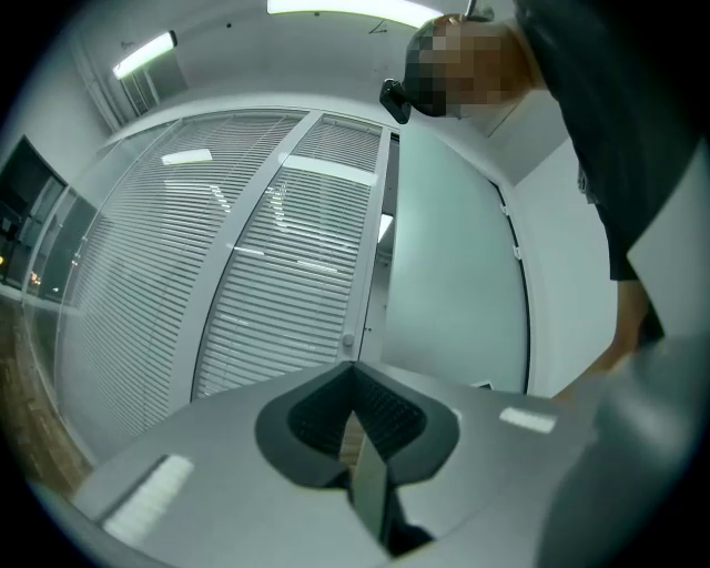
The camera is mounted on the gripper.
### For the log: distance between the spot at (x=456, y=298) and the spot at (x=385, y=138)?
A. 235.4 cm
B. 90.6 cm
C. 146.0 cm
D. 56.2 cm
B

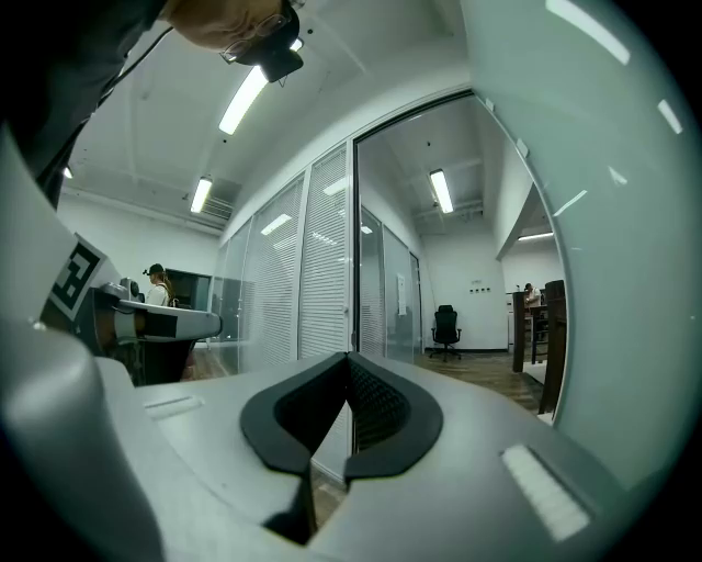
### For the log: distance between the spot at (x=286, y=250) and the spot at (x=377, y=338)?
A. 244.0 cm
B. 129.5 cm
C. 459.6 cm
B

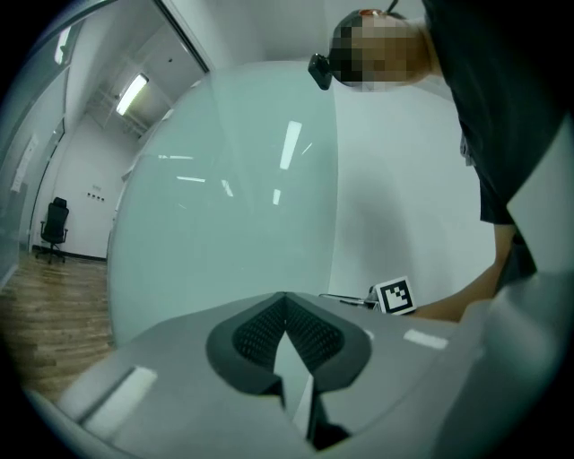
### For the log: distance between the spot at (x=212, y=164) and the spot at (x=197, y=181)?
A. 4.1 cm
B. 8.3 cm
B

